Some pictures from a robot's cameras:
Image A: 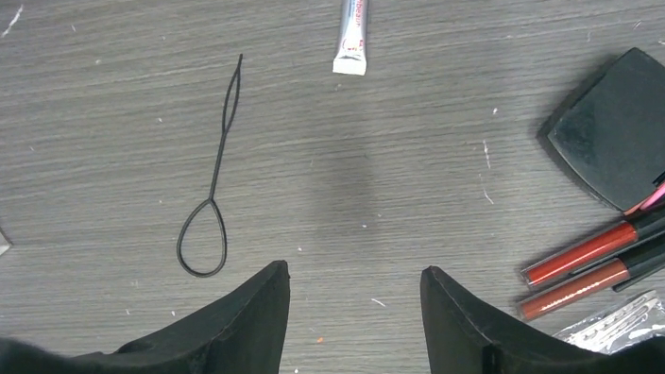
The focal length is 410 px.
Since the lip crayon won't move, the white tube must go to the right in the image to meet it.
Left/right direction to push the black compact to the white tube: left.
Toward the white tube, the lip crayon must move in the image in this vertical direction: up.
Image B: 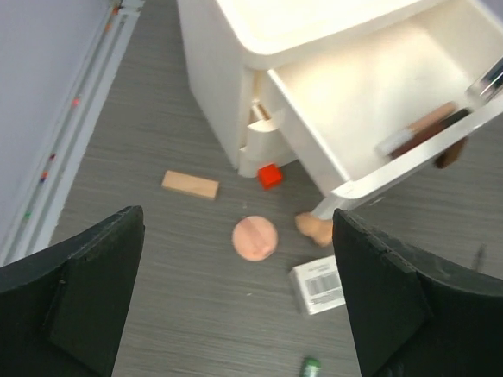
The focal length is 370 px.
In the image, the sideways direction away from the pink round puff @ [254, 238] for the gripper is left.
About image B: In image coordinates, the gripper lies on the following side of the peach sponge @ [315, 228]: left.
